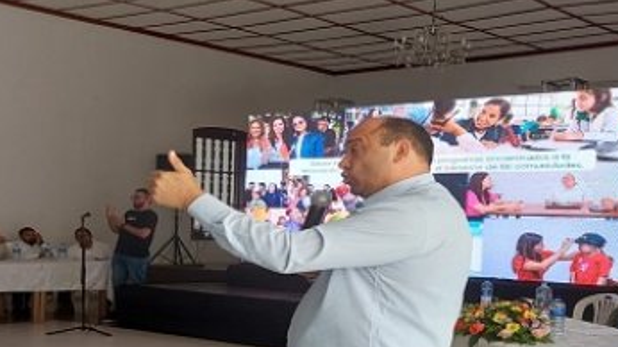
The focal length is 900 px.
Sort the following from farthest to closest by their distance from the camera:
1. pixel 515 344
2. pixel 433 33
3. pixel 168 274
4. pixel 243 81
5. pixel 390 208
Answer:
pixel 243 81 > pixel 168 274 > pixel 433 33 > pixel 515 344 > pixel 390 208

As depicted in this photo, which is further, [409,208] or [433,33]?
[433,33]

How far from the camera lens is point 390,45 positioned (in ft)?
35.6

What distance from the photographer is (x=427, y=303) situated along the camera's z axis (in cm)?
225

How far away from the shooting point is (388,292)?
87.0 inches

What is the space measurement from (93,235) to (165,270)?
1308 mm

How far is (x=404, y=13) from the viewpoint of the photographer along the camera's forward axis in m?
9.21

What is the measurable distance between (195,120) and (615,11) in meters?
5.24

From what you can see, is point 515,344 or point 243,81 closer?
point 515,344

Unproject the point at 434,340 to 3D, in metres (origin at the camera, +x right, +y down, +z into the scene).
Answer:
(0.32, 0.43, 2.28)

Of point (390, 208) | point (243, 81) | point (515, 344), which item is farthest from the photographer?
point (243, 81)

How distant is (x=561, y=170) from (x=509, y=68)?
10.8ft

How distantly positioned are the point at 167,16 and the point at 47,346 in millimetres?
3965

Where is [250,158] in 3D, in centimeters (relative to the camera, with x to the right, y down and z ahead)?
(-68, -17, 1057)

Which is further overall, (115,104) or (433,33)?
(115,104)

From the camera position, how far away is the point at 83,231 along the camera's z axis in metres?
9.08

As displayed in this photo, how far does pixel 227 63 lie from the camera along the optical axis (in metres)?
11.8

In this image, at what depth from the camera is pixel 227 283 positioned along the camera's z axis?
30.5 ft

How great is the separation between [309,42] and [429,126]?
248 cm

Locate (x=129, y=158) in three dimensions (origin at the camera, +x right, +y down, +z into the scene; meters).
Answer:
(-2.16, -0.18, 10.83)

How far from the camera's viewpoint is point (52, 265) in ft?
29.1

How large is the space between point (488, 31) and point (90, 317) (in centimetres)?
528

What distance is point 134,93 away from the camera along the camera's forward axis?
1081 centimetres
